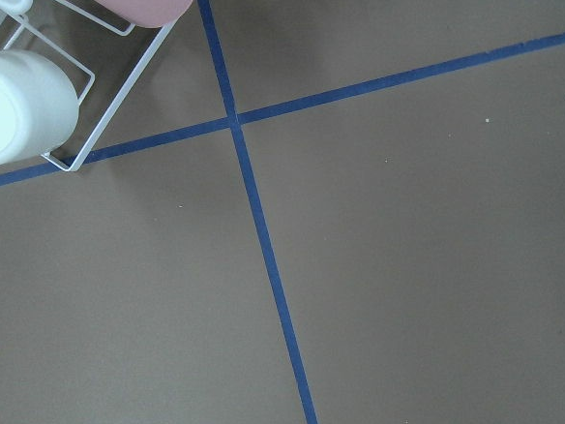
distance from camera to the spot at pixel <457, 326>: 414 mm
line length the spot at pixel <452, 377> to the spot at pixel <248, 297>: 205 mm
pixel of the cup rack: <120, 99>
